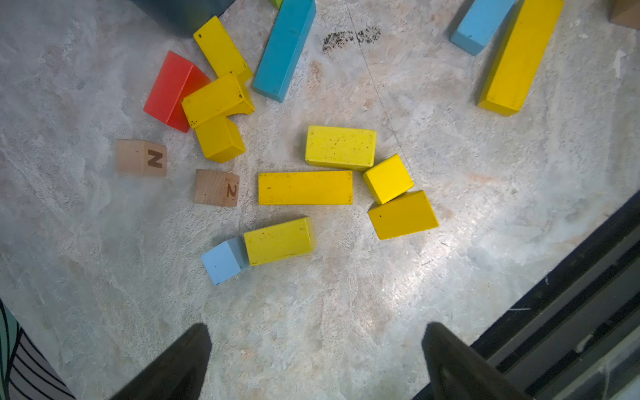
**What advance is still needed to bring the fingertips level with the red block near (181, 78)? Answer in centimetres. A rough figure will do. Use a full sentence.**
Ignoring sideways offset, the red block near (181, 78) is ahead of the fingertips along the gripper's pointing direction by 17 cm.

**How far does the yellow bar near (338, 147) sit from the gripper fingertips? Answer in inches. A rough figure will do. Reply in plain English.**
Straight-line range from the fingertips to the yellow bar near (338, 147): 5 in.

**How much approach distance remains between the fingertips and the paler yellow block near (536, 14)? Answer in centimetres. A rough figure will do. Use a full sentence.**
In the pointing direction, the distance still to close between the jaws and the paler yellow block near (536, 14) is 17 cm.

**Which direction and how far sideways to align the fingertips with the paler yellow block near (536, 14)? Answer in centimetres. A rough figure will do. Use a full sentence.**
The sideways correction needed to align the end effector with the paler yellow block near (536, 14) is 18 cm right.

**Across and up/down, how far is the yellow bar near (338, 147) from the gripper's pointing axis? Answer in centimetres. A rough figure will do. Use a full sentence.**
To center the yellow bar near (338, 147) on the tool axis, the gripper moves 2 cm right and 4 cm up.

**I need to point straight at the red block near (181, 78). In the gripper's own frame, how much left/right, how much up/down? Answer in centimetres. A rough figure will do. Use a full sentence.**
The sideways and vertical offset from the gripper's axis to the red block near (181, 78) is 12 cm left and 9 cm up.

